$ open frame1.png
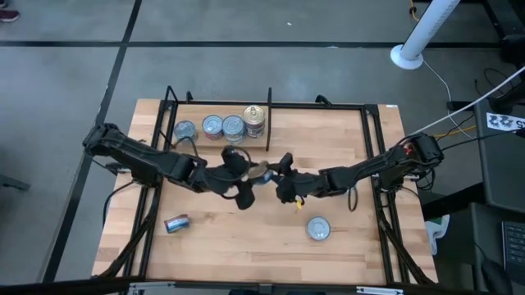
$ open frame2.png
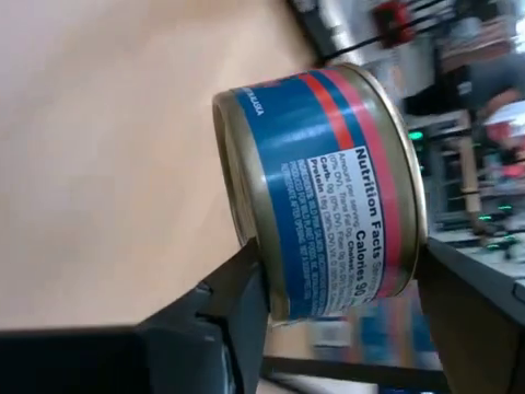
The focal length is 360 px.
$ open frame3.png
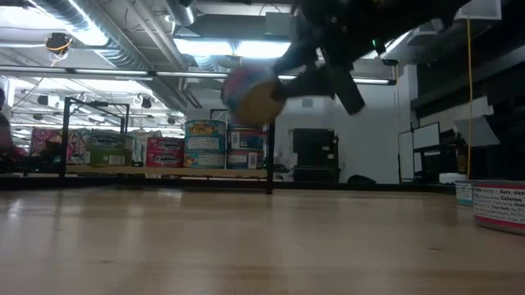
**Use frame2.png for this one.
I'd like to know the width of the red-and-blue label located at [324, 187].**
I'd estimate 3.1 centimetres.

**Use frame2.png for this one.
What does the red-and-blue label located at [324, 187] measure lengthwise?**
Probably 6.7 centimetres.

